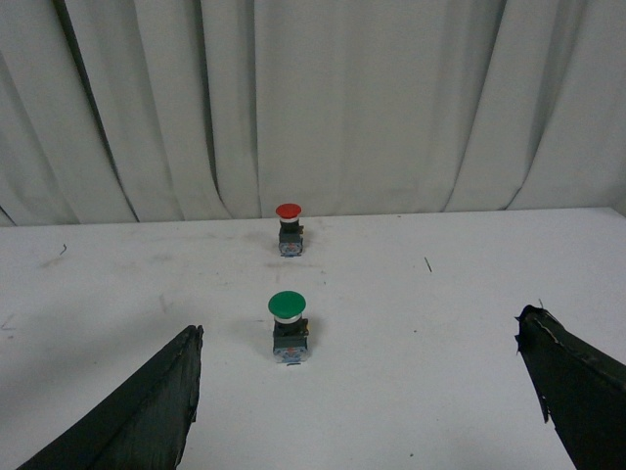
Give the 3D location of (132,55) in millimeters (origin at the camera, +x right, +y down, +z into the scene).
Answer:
(-256, -260, 544)

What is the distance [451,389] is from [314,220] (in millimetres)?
390

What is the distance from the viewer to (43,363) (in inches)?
17.14

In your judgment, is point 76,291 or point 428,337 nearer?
point 428,337

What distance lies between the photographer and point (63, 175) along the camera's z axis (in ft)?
2.140

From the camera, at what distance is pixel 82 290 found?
55.0 centimetres

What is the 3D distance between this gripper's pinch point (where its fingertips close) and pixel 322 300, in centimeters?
41.9

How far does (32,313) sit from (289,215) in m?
0.366

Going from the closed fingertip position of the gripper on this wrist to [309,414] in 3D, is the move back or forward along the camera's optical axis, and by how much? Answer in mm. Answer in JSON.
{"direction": "forward", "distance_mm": 270}

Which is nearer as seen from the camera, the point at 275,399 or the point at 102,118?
the point at 275,399

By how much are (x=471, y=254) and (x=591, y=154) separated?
10.77 inches

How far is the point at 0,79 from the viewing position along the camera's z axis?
1.868ft

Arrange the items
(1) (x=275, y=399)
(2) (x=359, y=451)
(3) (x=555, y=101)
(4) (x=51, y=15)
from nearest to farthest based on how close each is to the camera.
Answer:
(2) (x=359, y=451)
(1) (x=275, y=399)
(4) (x=51, y=15)
(3) (x=555, y=101)

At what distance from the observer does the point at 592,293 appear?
20.15 inches

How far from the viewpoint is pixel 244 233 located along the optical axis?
2.213 feet

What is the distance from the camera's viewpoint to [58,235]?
2.261 feet

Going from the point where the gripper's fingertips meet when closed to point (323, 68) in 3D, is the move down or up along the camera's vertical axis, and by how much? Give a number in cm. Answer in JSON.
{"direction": "up", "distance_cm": 26.8}

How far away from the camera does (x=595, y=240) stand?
0.621m

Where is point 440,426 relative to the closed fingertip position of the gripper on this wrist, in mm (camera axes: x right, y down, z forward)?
(109, 149, 256)

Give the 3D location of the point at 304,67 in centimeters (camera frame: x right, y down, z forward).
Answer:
(-1.3, -24.6, 55.2)

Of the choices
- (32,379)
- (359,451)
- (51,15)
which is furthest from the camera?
(51,15)

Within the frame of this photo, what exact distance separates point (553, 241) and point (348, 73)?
0.418m

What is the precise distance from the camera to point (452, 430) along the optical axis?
352 mm

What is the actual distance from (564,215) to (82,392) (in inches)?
30.58

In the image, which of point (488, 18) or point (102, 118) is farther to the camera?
point (102, 118)

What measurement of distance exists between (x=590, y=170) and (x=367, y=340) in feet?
1.701

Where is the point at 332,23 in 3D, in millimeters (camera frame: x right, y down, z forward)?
(24, -291, 520)
